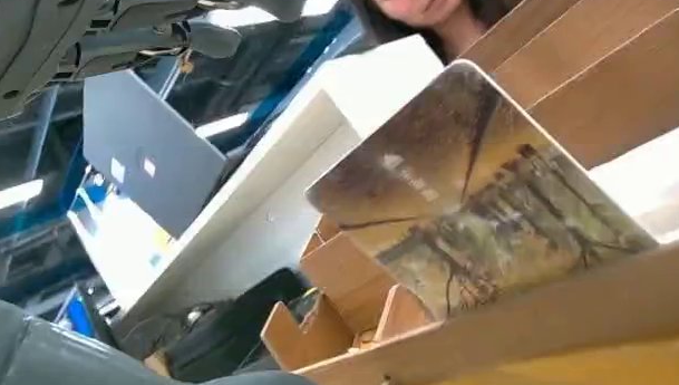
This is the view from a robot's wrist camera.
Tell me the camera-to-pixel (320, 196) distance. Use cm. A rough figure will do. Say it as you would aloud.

twelve centimetres

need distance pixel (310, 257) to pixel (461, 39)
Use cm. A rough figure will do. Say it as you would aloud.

sixty-five centimetres

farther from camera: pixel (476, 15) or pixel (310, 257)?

pixel (476, 15)

